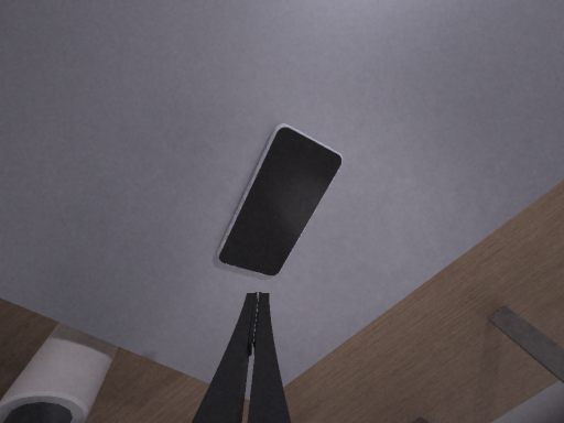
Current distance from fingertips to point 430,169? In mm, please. I estimate 241 mm.
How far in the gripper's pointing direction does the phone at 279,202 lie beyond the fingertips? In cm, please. About 11.5 cm.
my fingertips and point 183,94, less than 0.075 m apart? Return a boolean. false
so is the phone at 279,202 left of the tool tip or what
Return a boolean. false
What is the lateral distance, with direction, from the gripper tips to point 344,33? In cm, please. Roughly 6.5 cm right for point 344,33.
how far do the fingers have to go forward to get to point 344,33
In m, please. It's 0.131 m.
